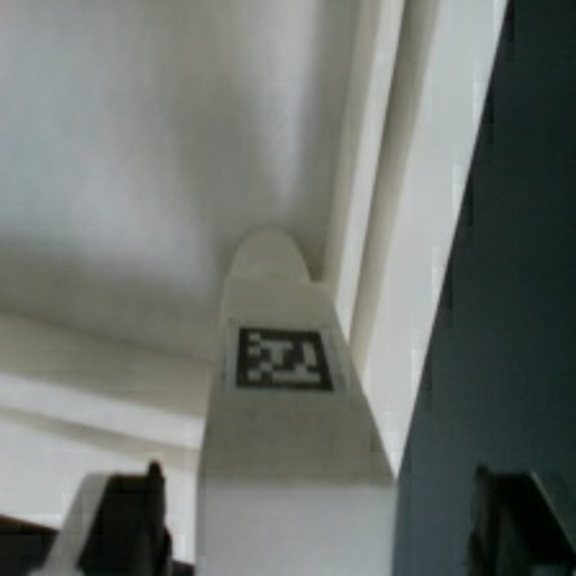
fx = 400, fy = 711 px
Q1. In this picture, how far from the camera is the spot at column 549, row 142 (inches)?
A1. 6.2

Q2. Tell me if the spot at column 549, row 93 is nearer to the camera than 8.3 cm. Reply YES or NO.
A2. NO

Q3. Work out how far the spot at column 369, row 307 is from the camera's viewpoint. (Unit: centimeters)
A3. 13.1

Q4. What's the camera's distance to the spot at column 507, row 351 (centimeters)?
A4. 17.4

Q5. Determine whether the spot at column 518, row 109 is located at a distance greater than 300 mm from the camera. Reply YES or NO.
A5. NO

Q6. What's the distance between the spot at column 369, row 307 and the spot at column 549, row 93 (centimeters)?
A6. 8.9

